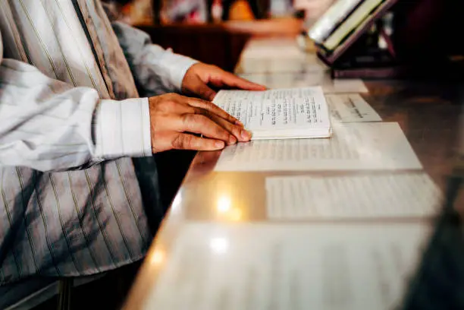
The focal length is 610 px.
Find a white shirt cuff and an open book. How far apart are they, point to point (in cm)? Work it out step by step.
White shirt cuff: at (123, 129), depth: about 93.6 cm
Open book: at (280, 112), depth: about 100.3 cm
Difference in the image plane: about 24.9 cm
Depth difference = 100.3 - 93.6 = 6.7 cm
Straight-line distance = sqrt(difference in the image plane^2 + depth difference^2) = sqrt(24.9^2 + 6.7^2) = 25.8 cm
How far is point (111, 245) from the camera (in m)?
1.114
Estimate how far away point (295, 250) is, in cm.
69.2
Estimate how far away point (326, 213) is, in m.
0.744
